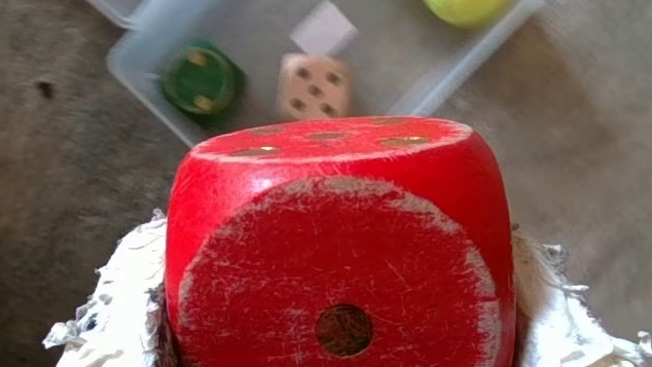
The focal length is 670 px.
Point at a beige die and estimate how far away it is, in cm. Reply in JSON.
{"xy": [314, 86], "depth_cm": 46.6}
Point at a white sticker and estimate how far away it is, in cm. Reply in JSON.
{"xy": [323, 33], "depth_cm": 50.9}
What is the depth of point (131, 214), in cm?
53.7
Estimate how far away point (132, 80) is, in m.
0.503
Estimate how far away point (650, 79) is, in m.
0.521
